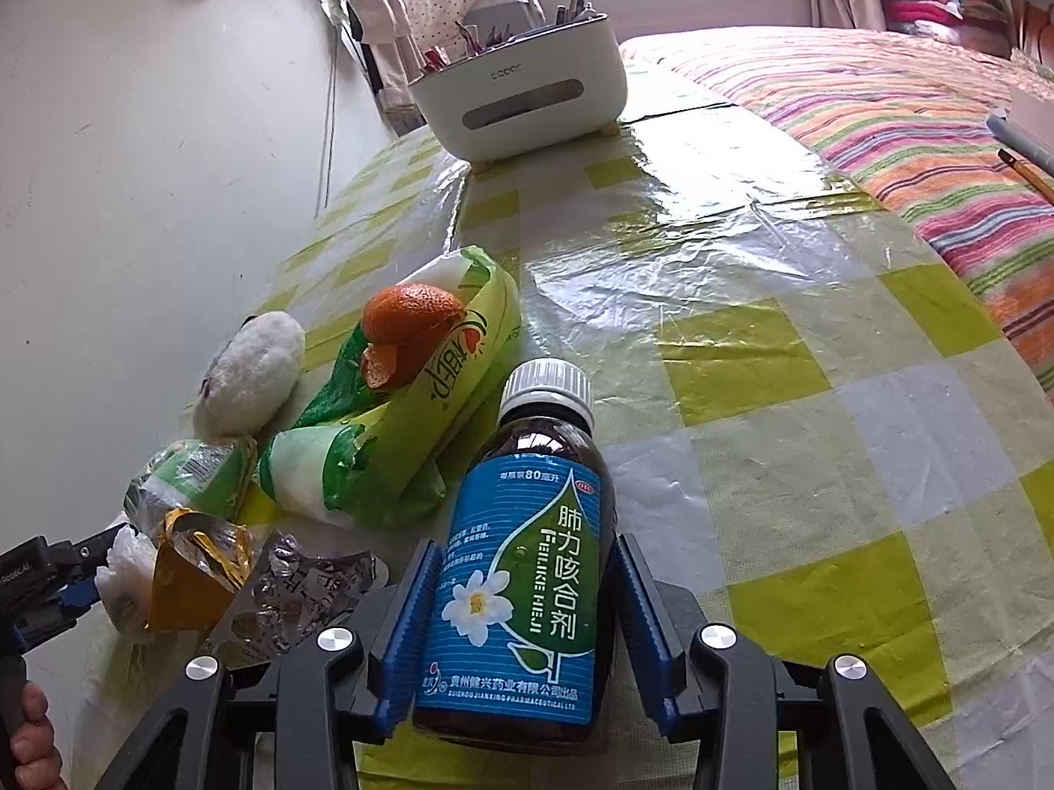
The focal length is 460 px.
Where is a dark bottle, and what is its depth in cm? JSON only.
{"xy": [519, 646], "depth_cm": 8.4}
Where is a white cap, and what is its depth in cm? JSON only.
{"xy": [548, 378], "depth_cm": 13.8}
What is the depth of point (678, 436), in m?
0.147
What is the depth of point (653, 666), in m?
0.073
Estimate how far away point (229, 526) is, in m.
0.165
